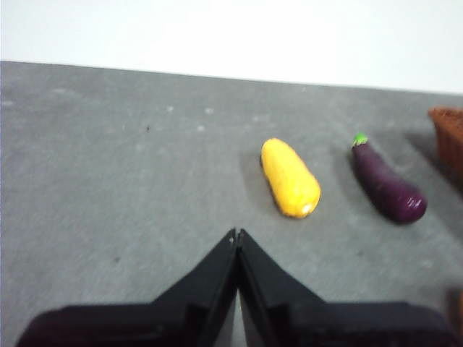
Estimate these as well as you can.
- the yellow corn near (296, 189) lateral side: Right.
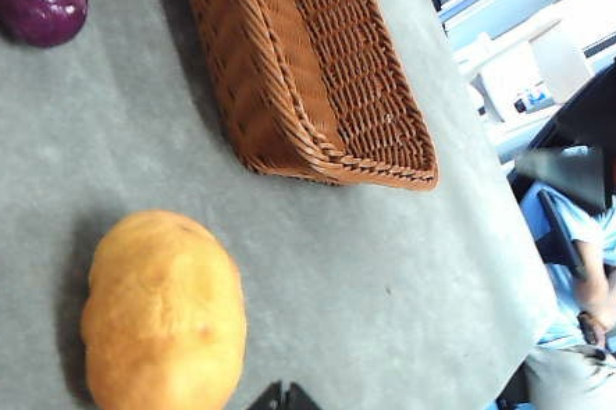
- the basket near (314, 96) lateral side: Right.
